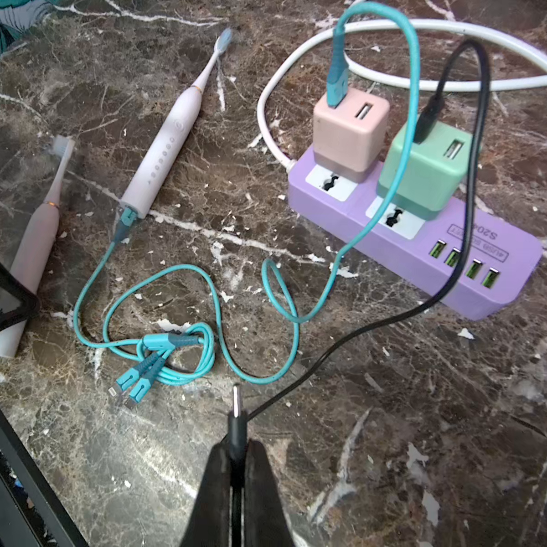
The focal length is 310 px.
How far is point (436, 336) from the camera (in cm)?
20.1
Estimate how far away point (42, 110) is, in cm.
36.4
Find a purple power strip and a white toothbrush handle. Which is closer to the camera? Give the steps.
Purple power strip: pixel (506, 249), depth ≈ 18.1 cm
White toothbrush handle: pixel (153, 169), depth ≈ 27.0 cm
Compare the depths: 18.1 < 27.0
Answer: purple power strip
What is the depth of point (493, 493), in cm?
16.9
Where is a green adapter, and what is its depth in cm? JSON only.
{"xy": [436, 172], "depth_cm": 16.3}
